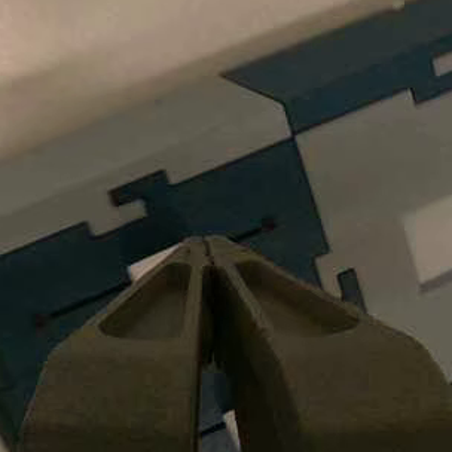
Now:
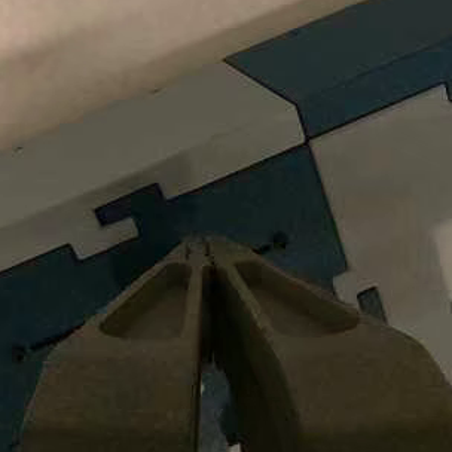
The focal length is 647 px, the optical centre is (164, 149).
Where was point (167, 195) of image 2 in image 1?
[172, 181]
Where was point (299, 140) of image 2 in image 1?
[286, 135]
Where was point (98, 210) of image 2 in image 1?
[113, 191]
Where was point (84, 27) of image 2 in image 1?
[94, 45]
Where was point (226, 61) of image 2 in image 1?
[222, 75]
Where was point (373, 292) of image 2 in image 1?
[352, 273]
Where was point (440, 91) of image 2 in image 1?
[407, 95]
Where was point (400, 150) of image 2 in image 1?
[373, 146]
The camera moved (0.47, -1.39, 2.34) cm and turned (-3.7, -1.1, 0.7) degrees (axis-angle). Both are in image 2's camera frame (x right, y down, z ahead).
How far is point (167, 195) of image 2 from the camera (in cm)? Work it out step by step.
Same point in image 1: (172, 181)
Lens distortion: small
Without the rotation = (172, 181) rotated by (3.7, 1.1, -0.7) degrees = (185, 139)
Shift in y = 139 - 195 = -56 px
Pixels from centre = 139 - 149 = -10 px
Depth = (focal length · move down - pixels from centre · move ahead) / shift = (647 · (-1.39) - (-10) · 2.34) / (-56) = (-899.33 - (-23.4)) / (-56) = -875.93 / (-56) = 15.6 cm
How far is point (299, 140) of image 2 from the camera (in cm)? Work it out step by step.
Same point in image 1: (286, 135)
Lens distortion: small
Without the rotation = (286, 135) rotated by (3.7, 1.1, -0.7) degrees = (299, 91)
Shift in y = 91 - 140 = -49 px
Pixels from centre = 91 - 149 = -58 px
Depth = (focal length · move down - pixels from centre · move ahead) / shift = (647 · (-1.39) - (-58) · 2.34) / (-49) = (-899.33 - (-135.72)) / (-49) = -763.61 / (-49) = 15.6 cm
